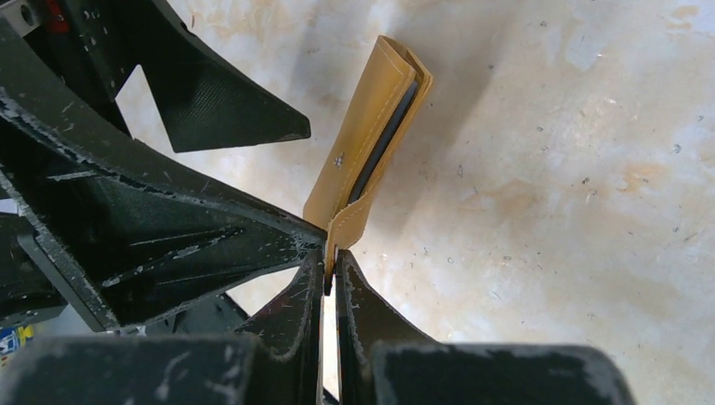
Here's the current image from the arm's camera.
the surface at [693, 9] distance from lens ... 14.4 cm
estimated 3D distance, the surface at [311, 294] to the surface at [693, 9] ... 16.4 cm
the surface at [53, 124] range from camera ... 9.3 cm
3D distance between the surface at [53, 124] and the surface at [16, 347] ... 73.5 cm
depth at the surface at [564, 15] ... 16.6 cm
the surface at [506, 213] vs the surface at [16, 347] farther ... the surface at [16, 347]
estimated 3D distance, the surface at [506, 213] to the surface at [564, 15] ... 8.7 cm
